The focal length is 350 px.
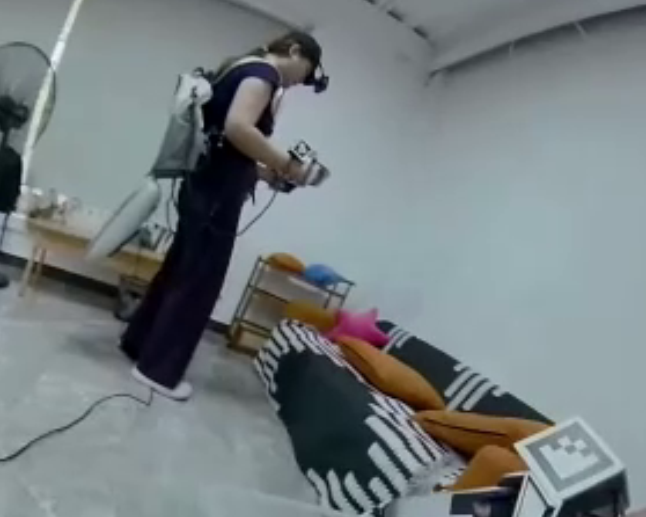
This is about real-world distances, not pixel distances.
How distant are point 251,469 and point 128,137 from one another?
2528 millimetres

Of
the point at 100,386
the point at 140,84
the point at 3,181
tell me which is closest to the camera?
the point at 100,386

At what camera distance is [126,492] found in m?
0.646

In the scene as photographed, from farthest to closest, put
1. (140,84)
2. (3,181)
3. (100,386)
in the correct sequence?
(140,84), (3,181), (100,386)

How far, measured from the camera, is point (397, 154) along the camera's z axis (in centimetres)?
313.5

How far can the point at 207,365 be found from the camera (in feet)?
6.141

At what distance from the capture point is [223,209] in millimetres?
1412

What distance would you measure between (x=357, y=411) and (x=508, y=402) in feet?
2.245

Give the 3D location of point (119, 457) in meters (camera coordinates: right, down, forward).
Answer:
(-0.570, 0.551, 0.763)

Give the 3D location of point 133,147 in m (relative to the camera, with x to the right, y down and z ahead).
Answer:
(-1.350, -0.934, 2.502)

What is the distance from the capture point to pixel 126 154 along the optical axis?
2483 mm

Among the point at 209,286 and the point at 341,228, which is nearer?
the point at 209,286

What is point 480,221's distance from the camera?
210.3 cm

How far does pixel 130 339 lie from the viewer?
148.2 cm

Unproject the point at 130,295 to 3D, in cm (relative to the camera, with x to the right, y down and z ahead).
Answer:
(-120.5, 17.7, 202.4)

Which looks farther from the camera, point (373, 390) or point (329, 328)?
point (329, 328)

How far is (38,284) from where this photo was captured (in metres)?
1.897

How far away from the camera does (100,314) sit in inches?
74.18

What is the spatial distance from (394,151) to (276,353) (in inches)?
79.47

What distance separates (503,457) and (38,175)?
125.21 inches

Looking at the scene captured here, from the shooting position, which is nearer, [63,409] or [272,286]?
[63,409]

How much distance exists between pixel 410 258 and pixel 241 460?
1785mm

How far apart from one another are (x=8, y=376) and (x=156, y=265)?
120.7 centimetres
